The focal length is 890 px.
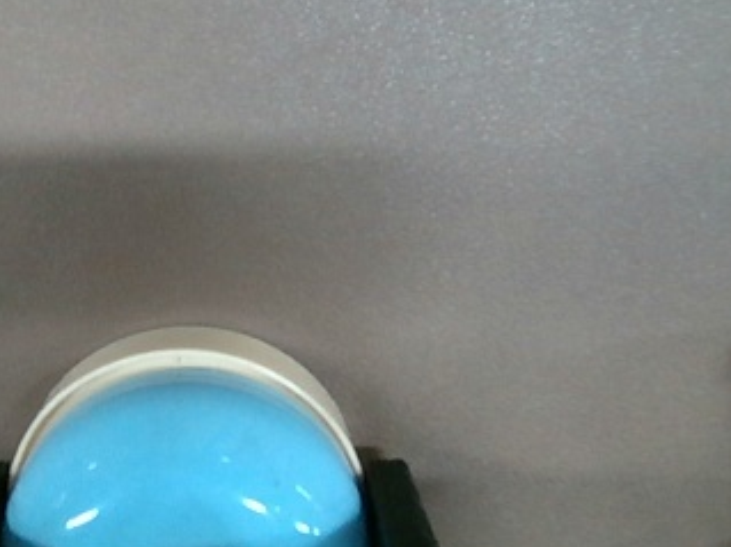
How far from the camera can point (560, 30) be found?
0.151 m

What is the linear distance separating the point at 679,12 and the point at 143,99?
0.092 metres

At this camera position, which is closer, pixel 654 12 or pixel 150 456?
pixel 150 456

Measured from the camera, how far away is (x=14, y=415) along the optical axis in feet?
0.495

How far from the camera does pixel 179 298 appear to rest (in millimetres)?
151

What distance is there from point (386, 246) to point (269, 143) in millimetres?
27

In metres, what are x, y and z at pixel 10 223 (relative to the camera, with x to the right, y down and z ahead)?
(-0.061, -0.008, 0.145)

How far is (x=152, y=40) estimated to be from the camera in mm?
143

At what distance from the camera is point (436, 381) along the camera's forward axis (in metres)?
0.159

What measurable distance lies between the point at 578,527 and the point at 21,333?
103mm

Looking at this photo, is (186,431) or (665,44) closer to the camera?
(186,431)

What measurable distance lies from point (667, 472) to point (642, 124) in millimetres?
61

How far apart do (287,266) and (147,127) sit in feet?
0.111

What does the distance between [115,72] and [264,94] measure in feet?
0.083

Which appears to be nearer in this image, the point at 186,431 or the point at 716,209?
the point at 186,431

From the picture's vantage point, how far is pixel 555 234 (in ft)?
0.517

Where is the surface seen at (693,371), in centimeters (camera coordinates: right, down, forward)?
(5.6, 1.6, 16.5)

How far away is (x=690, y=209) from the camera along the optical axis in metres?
0.160

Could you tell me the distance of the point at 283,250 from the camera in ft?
0.499

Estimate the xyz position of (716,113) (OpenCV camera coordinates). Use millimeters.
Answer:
(59, -28, 157)

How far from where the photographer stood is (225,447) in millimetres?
129
